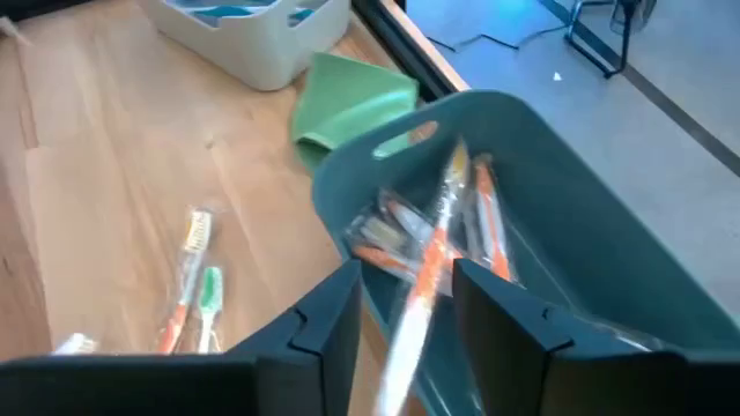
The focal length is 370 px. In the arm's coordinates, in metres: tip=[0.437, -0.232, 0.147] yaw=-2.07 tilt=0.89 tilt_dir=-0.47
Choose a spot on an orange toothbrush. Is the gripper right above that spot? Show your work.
Orange toothbrush: at (422, 288)
Where the gripper would land: (402, 335)
Gap right in the image ≈ 0.012 m
Gap up in the image ≈ 0.026 m
Image right, in the arm's axes = (cos(yaw), sin(yaw)) = (cos(-2.07), sin(-2.07)) = (-0.479, -0.878)
Image up, in the arm's axes = (-sin(yaw), cos(yaw)) = (0.878, -0.479)
Move = gap right · image right + gap up · image up = 0.012 · (-0.479, -0.878) + 0.026 · (0.878, -0.479) = (0.017, -0.023) m
Target = tip + move = (0.437, -0.232) + (0.017, -0.023) = (0.454, -0.255) m
Length of the move = √(0.017² + (-0.023)²) = 0.029 m
Lined up (within 0.02 m)? 0.029 ≥ 0.02, so no
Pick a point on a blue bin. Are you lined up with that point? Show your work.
Blue bin: at (601, 231)
Where the gripper would land: (402, 335)
Gap right in the image ≈ 0.115 m
Gap up in the image ≈ 0.057 m
Image right, in the arm's axes = (cos(yaw), sin(yaw)) = (cos(-2.07), sin(-2.07)) = (-0.479, -0.878)
Image up, in the arm's axes = (-sin(yaw), cos(yaw)) = (0.878, -0.479)
Move = gap right · image right + gap up · image up = 0.115 · (-0.479, -0.878) + 0.057 · (0.878, -0.479) = (-0.005, -0.128) m
Target = tip + move = (0.437, -0.232) + (-0.005, -0.128) = (0.432, -0.360) m
Length of the move = √((-0.005)² + (-0.128)²) = 0.128 m
Lined up (within 0.02 m)? 0.128 ≥ 0.02, so no
